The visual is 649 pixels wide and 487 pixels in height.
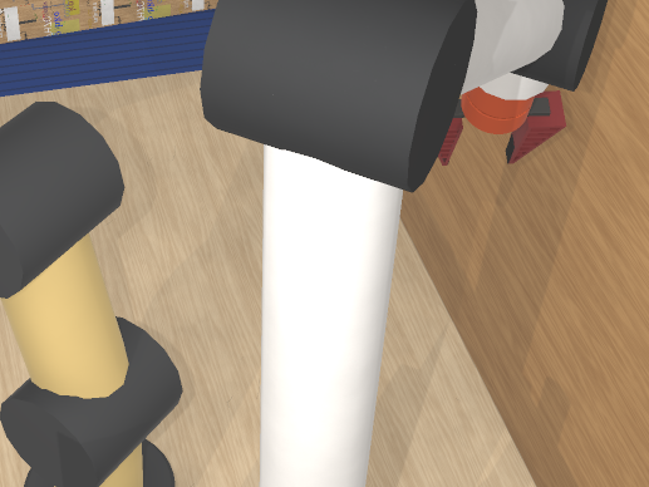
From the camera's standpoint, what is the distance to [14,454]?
51.65 inches

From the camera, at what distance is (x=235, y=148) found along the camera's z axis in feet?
5.456

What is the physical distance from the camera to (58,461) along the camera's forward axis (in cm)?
112.9

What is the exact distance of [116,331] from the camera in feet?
3.637

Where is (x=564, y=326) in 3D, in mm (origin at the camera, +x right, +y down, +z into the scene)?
(248, 86, 1356)

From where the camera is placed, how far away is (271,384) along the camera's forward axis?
832mm

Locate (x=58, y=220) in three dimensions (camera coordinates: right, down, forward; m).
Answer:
(-0.200, -0.018, 0.993)

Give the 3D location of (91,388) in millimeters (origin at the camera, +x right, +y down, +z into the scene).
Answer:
(-195, 121, 1101)

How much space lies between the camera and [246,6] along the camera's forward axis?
621 millimetres

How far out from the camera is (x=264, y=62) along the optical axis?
61.9cm

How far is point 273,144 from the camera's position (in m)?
0.664

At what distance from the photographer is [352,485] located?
35.92 inches
